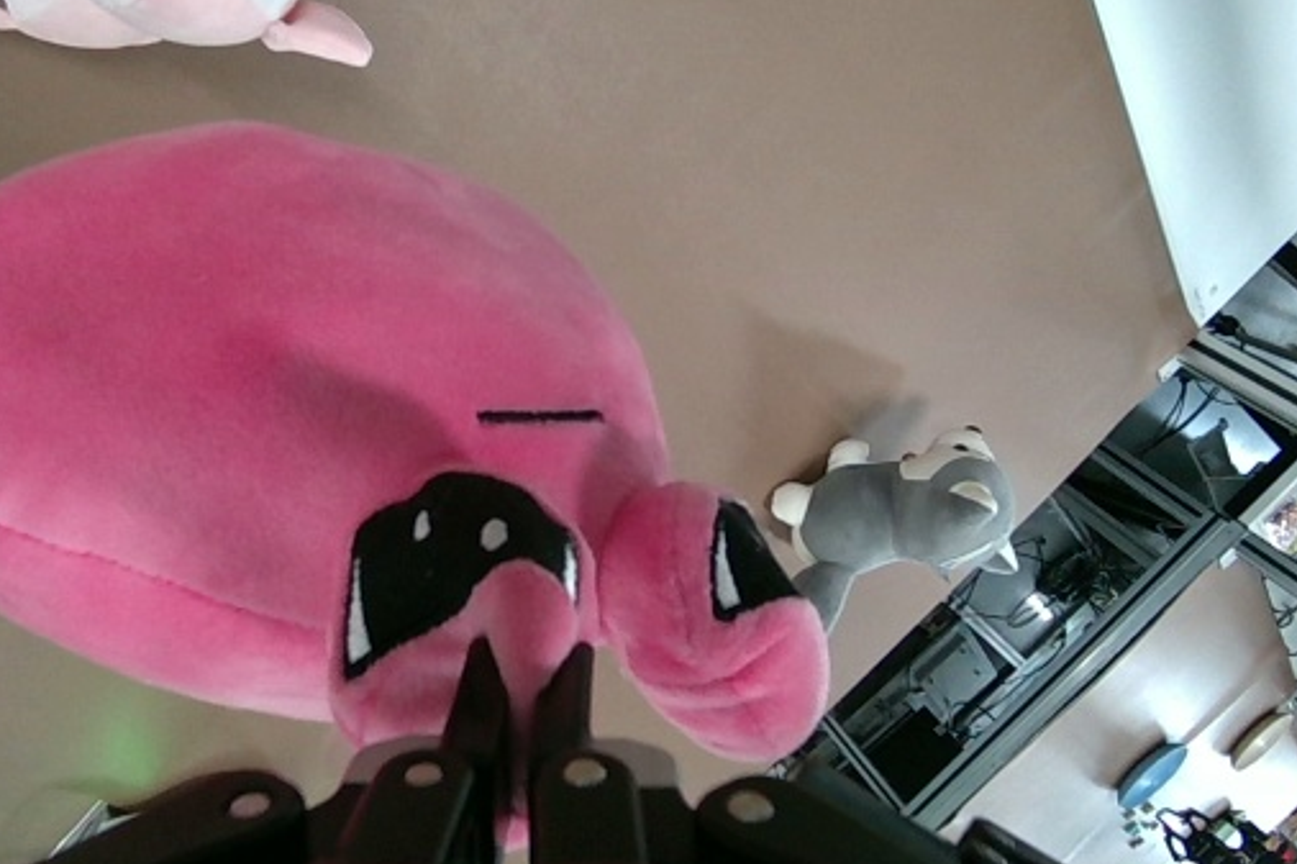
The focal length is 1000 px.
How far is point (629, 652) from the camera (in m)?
0.192
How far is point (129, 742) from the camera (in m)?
0.716
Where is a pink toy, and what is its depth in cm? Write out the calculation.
Pixel: (260, 411)
Opposite edges: (293, 713), (447, 175)
Span in pixels = sqrt((447 - 293)^2 + (713 - 175)^2) = 560 px
True span: about 12.1 cm
Distance = focal length * true span / span in pixels = 1000 * 12.1 / 560 = 21.6 cm
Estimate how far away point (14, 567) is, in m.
0.186
